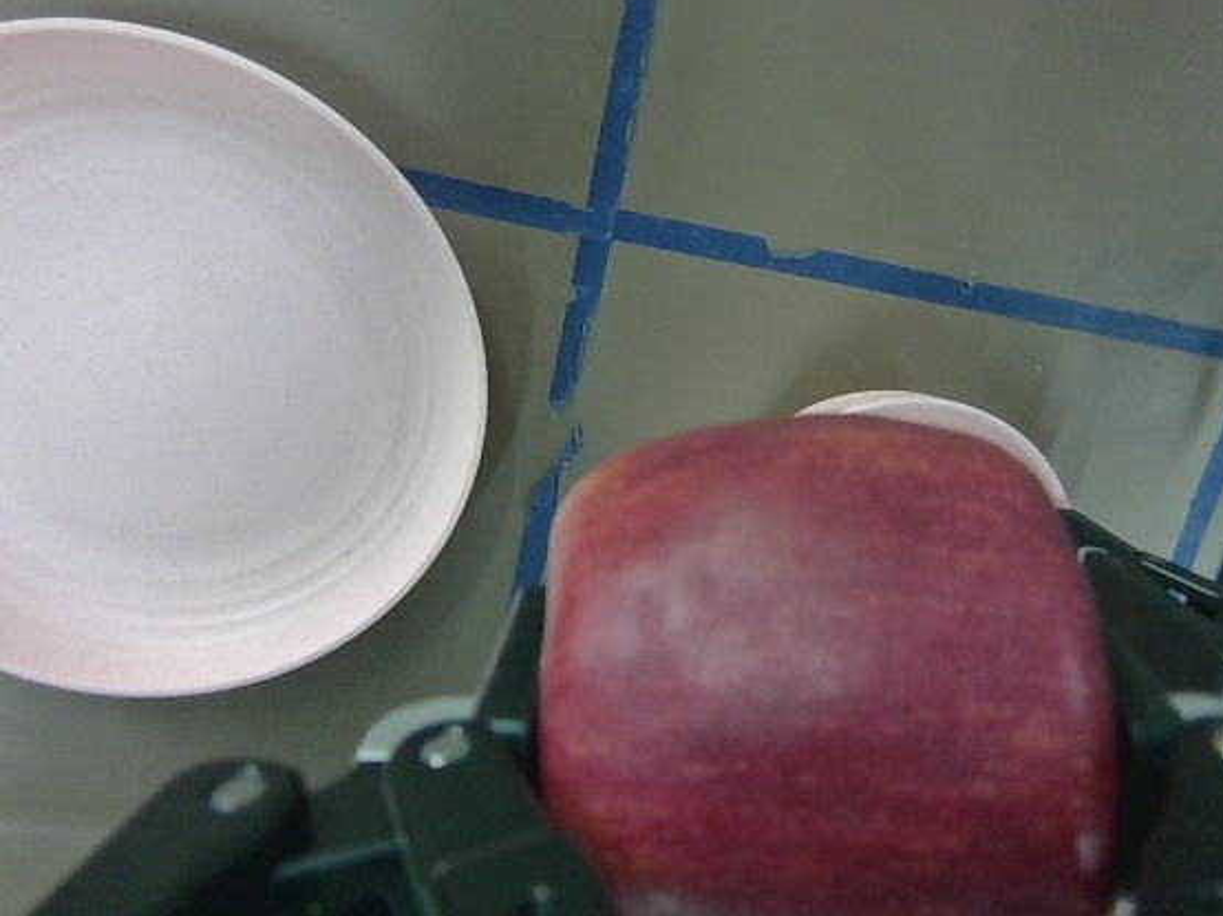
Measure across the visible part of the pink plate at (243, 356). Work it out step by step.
Actual size ≈ 18.8 cm
Edge pixels: (242, 60), (242, 683)
Size in pixels = 683 - 60 = 623 px
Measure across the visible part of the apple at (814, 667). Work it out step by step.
Actual size ≈ 6.6 cm
Edge pixels: (541, 667), (1104, 667)
Size in pixels = 1104 - 541 = 563 px
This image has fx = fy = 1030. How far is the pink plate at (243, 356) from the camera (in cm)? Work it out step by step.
Distance = focal length × actual size / size in pixels = 1030 × 18.8 / 623 = 31.1 cm
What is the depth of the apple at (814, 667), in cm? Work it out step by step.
Distance = focal length × actual size / size in pixels = 1030 × 6.6 / 563 = 12.1 cm
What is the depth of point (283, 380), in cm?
31.8
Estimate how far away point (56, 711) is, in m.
0.346
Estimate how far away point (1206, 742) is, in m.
0.106
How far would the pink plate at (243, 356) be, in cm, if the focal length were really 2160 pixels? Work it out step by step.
Distance = focal length × actual size / size in pixels = 2160 × 18.8 / 623 = 65.2 cm
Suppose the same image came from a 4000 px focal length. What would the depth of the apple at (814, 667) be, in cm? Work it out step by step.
Distance = focal length × actual size / size in pixels = 4000 × 6.6 / 563 = 46.9 cm
